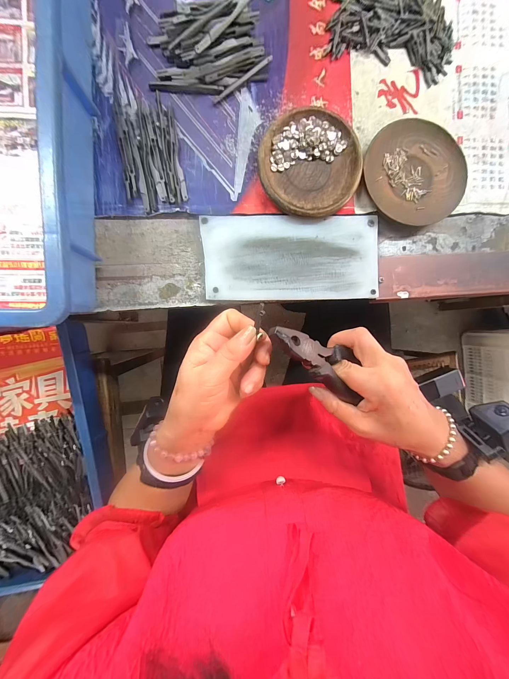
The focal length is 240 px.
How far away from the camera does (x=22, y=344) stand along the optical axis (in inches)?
16.91

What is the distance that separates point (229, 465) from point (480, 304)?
0.977 meters

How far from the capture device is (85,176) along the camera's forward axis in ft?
0.819

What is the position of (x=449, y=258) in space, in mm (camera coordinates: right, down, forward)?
(235, -97, 295)

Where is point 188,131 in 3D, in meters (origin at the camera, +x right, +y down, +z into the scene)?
(-0.073, -0.231, 0.271)

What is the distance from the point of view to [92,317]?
2.438ft

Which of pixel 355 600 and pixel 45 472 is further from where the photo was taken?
pixel 45 472

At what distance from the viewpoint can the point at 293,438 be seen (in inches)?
13.53

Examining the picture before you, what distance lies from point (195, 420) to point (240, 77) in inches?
14.32

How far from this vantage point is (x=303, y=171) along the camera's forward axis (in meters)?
0.275

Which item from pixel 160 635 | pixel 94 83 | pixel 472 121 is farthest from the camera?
pixel 472 121

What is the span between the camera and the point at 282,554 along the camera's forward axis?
21.2cm

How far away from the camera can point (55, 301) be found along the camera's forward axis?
0.193 metres

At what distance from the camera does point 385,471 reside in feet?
1.312

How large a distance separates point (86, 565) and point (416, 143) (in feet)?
1.814

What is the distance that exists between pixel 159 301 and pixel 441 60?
0.427 metres

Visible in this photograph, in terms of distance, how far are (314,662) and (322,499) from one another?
0.116m

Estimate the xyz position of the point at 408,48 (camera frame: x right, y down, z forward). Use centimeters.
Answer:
(17.8, -33.5, 28.1)

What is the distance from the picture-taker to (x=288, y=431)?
35.3 centimetres

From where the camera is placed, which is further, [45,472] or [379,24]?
[45,472]

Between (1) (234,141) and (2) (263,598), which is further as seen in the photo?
(1) (234,141)

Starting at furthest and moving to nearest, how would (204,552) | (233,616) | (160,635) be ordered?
1. (204,552)
2. (233,616)
3. (160,635)

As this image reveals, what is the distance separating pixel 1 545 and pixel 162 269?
20.20 inches
